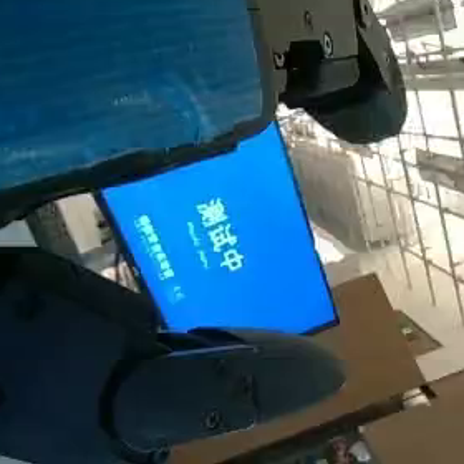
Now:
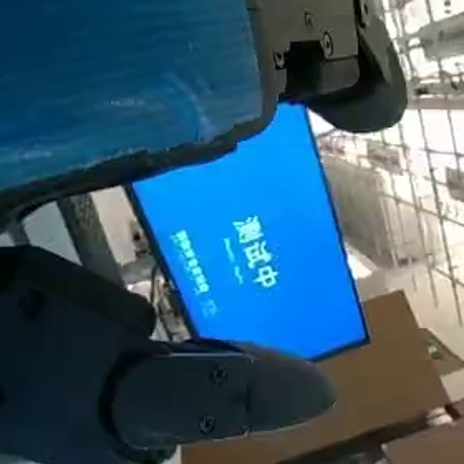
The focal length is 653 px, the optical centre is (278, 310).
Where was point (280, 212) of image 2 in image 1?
[245, 194]
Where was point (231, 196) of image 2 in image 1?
[193, 178]
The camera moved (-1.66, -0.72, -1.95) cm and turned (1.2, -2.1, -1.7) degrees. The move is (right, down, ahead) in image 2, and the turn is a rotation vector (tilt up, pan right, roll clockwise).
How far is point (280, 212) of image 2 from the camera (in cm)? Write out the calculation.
Match in image 1: (245, 194)
Lens distortion: small
Without the rotation = (245, 194) rotated by (-1.2, 2.1, 1.7) degrees = (272, 208)
Shift in x = 272 - 280 = -8 px, too small to triangulate
Depth ≈ 127.2 cm
